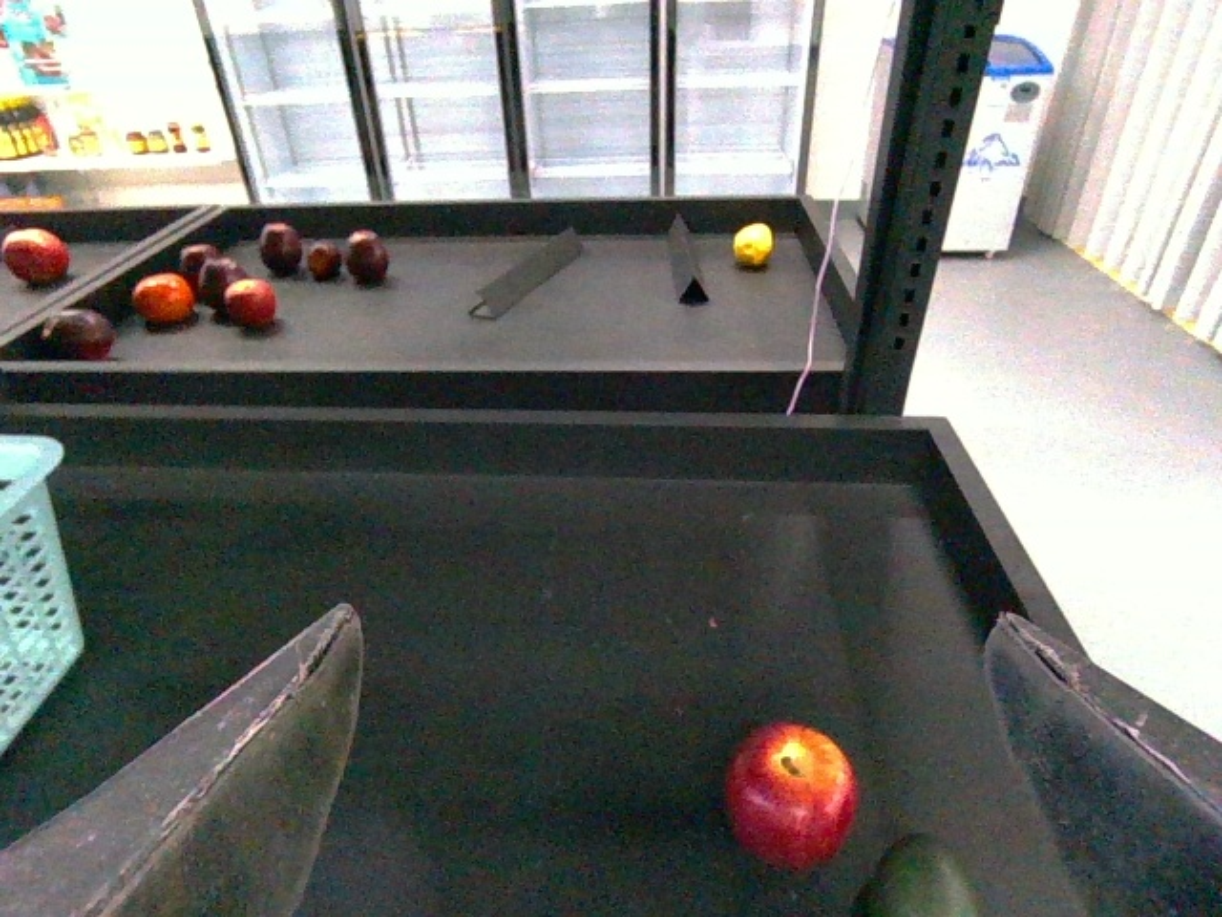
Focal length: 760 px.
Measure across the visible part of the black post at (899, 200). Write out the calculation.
Actual size ~ 6.7 cm
Opposite edges: (873, 194), (947, 212)
Size in the image = sqrt((947 - 873)**2 + (212 - 194)**2) = 76 px
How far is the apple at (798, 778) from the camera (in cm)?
44.7
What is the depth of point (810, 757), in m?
0.458
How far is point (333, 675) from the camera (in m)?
0.088
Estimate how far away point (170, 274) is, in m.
1.227
